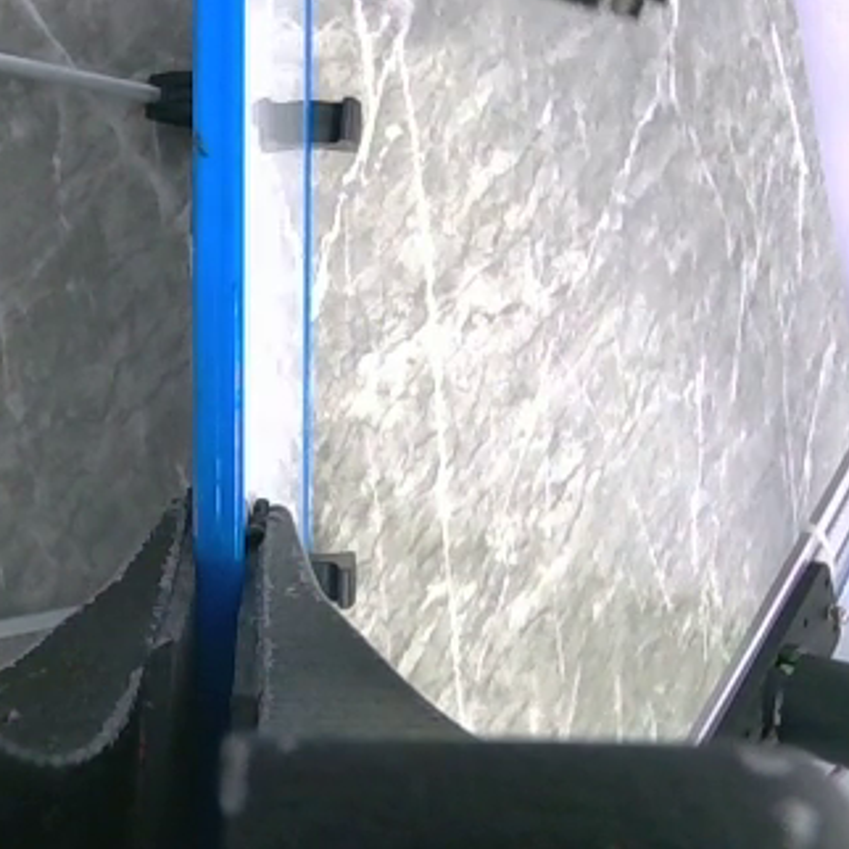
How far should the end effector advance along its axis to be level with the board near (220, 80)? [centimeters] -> Depth-wise, along the approach, the board near (220, 80) lies in front of the fingers by 2.0cm.
